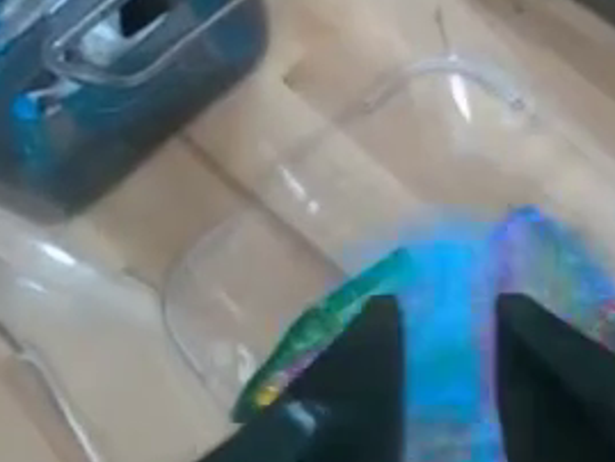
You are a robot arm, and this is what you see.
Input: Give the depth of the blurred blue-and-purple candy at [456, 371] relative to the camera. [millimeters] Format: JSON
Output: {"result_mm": 205}
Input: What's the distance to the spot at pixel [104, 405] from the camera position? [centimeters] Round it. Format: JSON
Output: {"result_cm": 26}
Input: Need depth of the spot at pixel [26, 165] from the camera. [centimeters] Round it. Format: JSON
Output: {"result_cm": 27}
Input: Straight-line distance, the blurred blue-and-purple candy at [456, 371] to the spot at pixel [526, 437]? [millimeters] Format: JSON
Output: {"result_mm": 121}
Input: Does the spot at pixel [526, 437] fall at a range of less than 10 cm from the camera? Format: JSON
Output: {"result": true}
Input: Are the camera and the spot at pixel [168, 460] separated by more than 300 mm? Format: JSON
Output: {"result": false}
